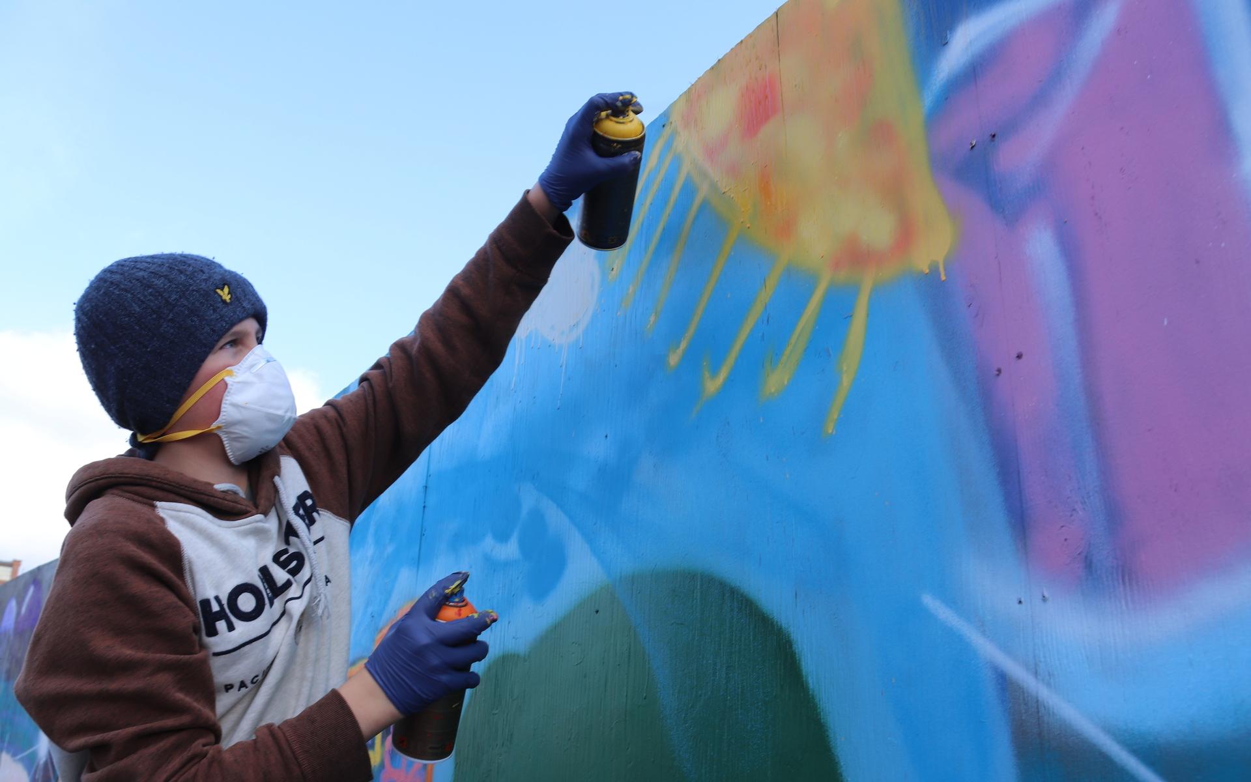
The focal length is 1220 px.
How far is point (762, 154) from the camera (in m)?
1.60
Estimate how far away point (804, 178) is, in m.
1.50
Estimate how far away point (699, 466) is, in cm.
156.5
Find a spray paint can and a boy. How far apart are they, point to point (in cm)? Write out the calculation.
Spray paint can: pixel (439, 713), depth ~ 128.5 cm
Boy: pixel (260, 518), depth ~ 137.1 cm
Difference in the image plane ~ 29.2 cm
Depth difference = 137.1 - 128.5 = 8.6 cm
Total distance = sqrt(difference in the image plane**2 + depth difference**2) = sqrt(29.2**2 + 8.6**2) = 30.4 cm
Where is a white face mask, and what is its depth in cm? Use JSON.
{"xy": [243, 408], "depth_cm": 136.6}
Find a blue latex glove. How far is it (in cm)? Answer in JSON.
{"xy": [429, 651], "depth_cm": 124.9}
